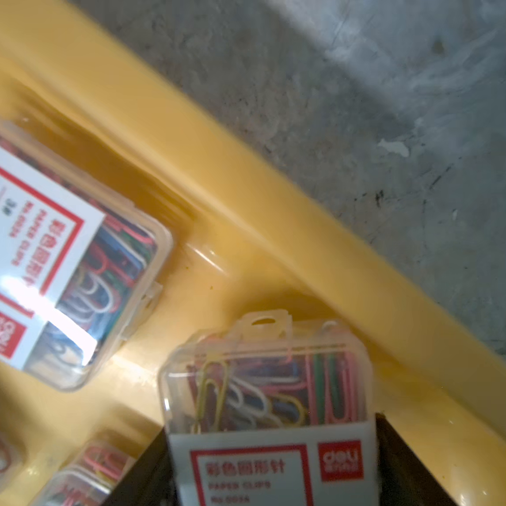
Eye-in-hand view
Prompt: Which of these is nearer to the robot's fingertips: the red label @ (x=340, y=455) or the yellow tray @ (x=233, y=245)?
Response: The red label.

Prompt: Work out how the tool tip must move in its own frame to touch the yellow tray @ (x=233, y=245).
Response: 13 mm to the left, 48 mm up, 30 mm forward.

